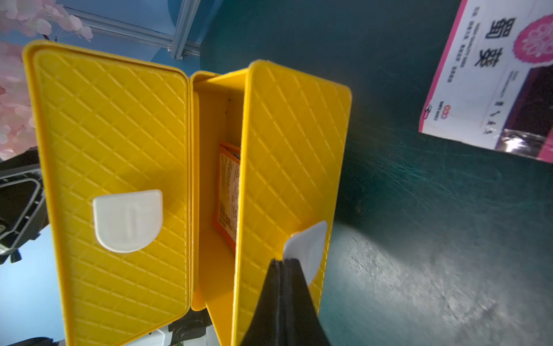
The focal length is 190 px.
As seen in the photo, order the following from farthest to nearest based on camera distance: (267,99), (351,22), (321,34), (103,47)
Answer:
(103,47)
(321,34)
(351,22)
(267,99)

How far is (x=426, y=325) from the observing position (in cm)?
15.3

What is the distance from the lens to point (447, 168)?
0.139 meters

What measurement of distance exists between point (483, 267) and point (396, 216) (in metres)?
0.056

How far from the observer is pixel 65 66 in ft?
0.334

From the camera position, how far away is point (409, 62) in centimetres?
15.5

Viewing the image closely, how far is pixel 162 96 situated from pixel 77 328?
0.153 metres

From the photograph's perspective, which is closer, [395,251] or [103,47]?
[395,251]

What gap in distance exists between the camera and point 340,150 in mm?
116

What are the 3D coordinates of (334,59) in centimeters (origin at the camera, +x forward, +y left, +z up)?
(21.6, -6.5, 10.8)

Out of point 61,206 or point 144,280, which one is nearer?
point 61,206

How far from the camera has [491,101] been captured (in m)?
0.118

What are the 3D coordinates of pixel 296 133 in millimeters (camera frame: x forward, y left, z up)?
(97, -10, 15)

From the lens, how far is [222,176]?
0.237 m

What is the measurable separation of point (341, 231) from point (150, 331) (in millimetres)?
191

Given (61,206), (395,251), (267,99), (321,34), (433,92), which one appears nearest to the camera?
(267,99)

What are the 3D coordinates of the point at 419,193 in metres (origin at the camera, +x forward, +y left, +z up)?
(0.153, -0.113, -0.021)

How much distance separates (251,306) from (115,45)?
2.866 ft

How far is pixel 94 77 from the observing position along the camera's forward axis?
0.108m

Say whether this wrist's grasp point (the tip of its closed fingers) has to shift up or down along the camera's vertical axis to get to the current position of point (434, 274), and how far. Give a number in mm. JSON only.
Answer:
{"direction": "down", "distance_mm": 27}

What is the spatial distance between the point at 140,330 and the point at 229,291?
70 millimetres

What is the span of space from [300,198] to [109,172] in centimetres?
12.0

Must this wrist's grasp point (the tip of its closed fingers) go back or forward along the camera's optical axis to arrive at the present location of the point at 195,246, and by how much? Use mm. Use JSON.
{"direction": "forward", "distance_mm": 72}

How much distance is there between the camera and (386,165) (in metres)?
0.174

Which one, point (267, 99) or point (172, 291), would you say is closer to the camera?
point (267, 99)

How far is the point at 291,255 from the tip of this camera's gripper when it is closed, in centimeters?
0.9

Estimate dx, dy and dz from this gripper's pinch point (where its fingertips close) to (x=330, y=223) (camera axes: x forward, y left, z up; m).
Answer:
(0.030, -0.029, 0.016)
